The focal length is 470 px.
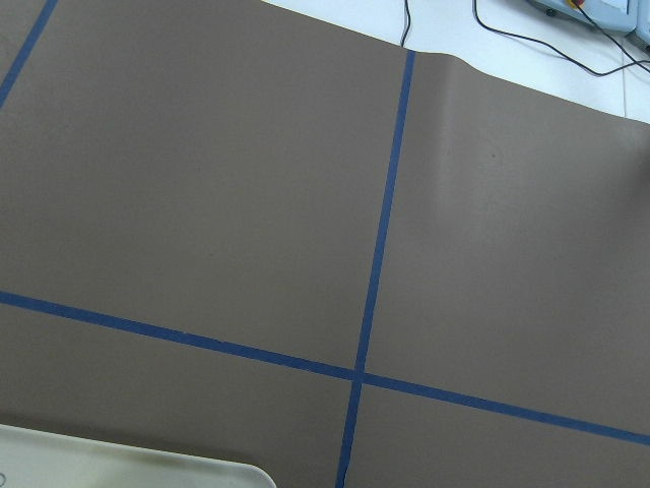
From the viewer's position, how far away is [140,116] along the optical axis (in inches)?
18.93

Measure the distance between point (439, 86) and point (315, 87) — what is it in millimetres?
154

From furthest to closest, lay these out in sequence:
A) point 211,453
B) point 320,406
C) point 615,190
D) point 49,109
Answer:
point 615,190
point 49,109
point 320,406
point 211,453

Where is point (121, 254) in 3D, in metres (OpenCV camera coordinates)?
(-0.188, 0.007, 0.436)

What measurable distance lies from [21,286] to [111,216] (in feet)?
0.313

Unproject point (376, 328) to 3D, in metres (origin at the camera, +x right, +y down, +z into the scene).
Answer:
(0.050, 0.081, 0.466)

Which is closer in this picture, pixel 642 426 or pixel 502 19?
pixel 642 426

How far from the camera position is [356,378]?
44.7cm

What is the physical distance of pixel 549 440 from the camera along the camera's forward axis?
0.469m

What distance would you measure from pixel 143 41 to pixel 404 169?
315mm

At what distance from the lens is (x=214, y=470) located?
0.394 meters

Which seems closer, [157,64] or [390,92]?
[157,64]

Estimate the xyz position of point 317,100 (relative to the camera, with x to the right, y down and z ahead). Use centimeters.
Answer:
(-0.9, -16.5, 53.2)

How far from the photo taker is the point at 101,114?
0.473m

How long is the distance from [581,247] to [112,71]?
21.75 inches

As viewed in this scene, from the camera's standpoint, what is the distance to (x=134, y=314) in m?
0.423

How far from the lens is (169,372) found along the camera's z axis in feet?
1.359

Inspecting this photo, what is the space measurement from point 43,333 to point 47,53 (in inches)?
11.26

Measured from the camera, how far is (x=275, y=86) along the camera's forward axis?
1.725 ft

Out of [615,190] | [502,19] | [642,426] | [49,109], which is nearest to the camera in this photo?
[49,109]

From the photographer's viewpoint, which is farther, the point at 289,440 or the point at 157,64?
the point at 157,64

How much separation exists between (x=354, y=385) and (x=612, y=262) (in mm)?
344

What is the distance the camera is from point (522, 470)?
0.454m
